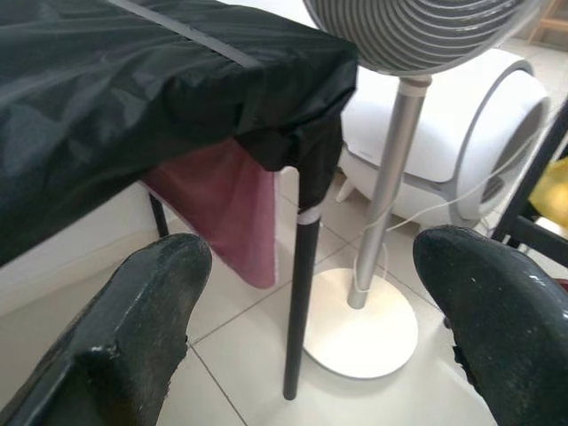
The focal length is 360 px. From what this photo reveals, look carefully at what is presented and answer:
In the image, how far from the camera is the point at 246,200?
0.404 m

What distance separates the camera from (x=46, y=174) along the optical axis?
0.640ft

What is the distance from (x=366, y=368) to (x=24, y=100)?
78.8 centimetres

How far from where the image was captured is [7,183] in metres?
0.185

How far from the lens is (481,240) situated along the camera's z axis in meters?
0.081

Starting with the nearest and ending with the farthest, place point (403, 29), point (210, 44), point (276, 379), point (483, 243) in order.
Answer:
1. point (483, 243)
2. point (210, 44)
3. point (403, 29)
4. point (276, 379)

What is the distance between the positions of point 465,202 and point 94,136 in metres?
0.872

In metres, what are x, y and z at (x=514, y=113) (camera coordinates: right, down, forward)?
(0.533, -0.220, 0.804)

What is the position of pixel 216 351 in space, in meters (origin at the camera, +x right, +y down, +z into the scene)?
(-0.153, 0.331, 0.829)

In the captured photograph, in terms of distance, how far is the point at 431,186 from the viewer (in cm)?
84.4

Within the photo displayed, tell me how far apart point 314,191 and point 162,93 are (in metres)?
0.224

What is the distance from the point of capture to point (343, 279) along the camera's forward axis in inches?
38.26

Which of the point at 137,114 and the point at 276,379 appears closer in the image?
the point at 137,114

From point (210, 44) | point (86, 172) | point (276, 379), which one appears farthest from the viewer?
point (276, 379)

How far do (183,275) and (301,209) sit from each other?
0.354 meters

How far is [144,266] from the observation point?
7.4 centimetres

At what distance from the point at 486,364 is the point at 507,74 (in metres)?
0.908

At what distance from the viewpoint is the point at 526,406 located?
0.062m

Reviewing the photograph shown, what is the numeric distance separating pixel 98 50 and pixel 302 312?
465mm

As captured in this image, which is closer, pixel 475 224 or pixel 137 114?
pixel 137 114

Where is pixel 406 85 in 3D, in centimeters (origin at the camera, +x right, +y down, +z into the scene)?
(18.4, -18.2, 52.1)

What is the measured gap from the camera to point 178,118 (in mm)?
235

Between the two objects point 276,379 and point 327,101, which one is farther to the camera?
point 276,379
